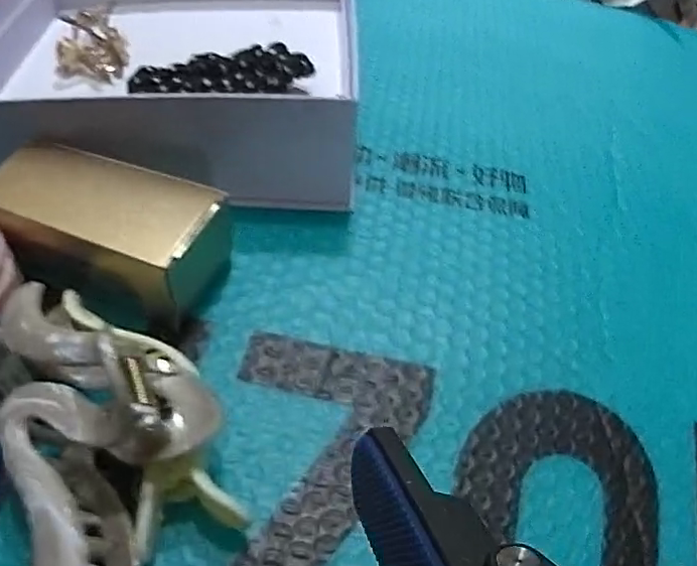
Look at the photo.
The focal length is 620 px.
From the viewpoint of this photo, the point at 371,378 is twenty-two centimetres away.
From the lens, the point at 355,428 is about twenty-one centimetres away.
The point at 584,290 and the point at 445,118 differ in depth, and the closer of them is the point at 584,290.
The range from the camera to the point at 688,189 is thirty-one centimetres.
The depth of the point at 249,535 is eighteen centimetres.
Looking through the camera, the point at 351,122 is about twenty-five centimetres away.
